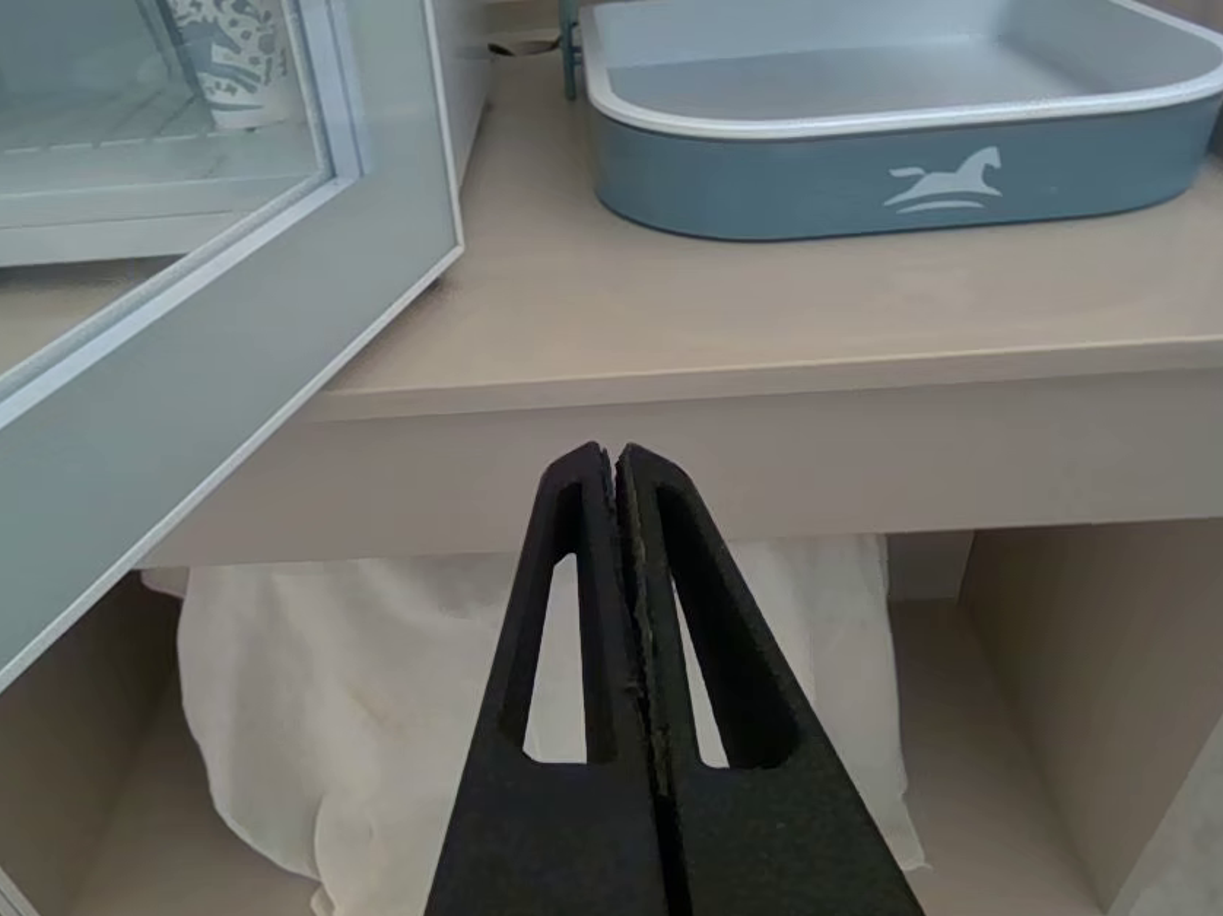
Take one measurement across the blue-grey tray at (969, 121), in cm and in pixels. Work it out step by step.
Real size: about 31.5 cm
Endpoints: (587, 121), (1217, 121)
Apparent size = 1217 - 587 = 630 px
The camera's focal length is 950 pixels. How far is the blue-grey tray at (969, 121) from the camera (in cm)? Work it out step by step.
Depth = focal length * real size / apparent size = 950 * 31.5 / 630 = 47.5 cm
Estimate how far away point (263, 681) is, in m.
0.676
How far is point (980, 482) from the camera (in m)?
0.442
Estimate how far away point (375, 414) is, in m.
0.418
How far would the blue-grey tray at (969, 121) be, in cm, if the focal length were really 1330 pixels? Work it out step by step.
Depth = focal length * real size / apparent size = 1330 * 31.5 / 630 = 66.5 cm
